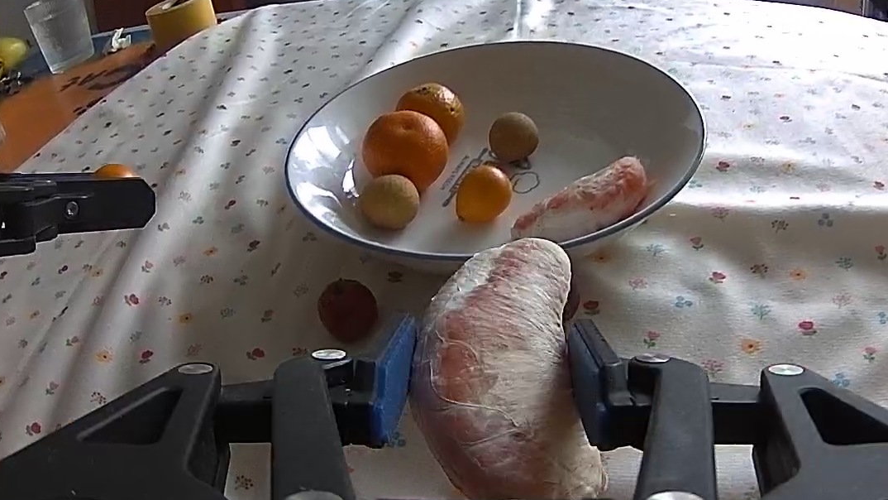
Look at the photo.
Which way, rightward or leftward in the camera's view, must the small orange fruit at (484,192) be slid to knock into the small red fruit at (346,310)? Leftward.
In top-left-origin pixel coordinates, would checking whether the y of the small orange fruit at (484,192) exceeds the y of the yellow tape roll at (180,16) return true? Yes.
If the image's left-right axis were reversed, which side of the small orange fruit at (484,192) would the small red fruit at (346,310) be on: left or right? Right.
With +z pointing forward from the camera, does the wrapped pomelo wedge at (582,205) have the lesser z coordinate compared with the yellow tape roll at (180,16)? Yes.
